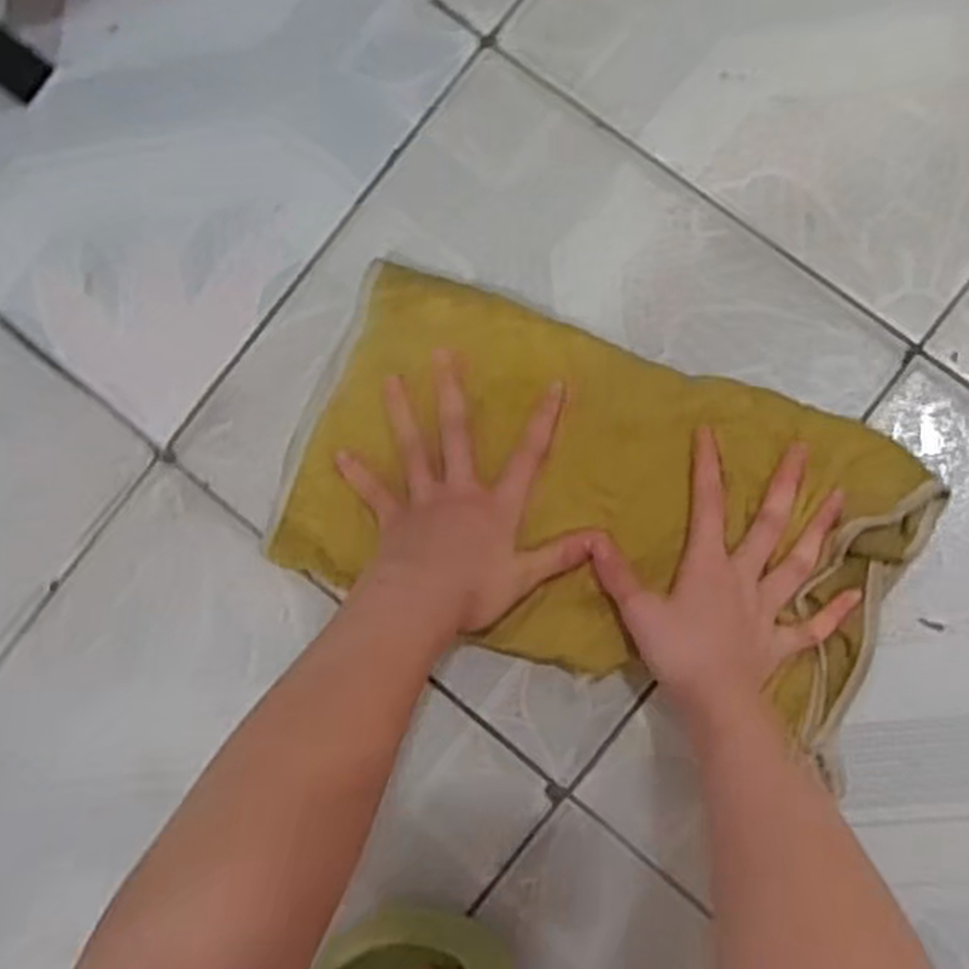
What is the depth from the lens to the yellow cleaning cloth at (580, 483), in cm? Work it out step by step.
Edge pixels: (313, 411), (881, 614)
Actual size parallel to the image plane ~ 32.0 cm
Apparent size = sqrt((881 - 313)**2 + (614 - 411)**2) = 603 px
Focal length ~ 1010 px
Distance = focal length * actual size / apparent size = 1010 * 32.0 / 603 = 53.6 cm
